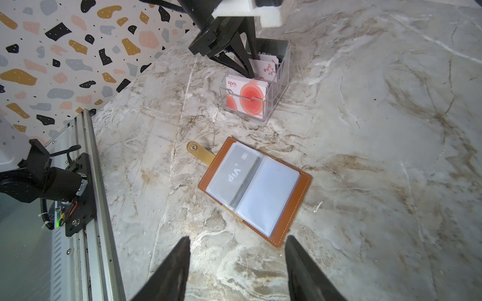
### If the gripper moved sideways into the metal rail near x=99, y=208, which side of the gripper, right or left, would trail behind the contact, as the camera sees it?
right

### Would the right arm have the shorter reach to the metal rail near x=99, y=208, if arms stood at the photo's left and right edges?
no

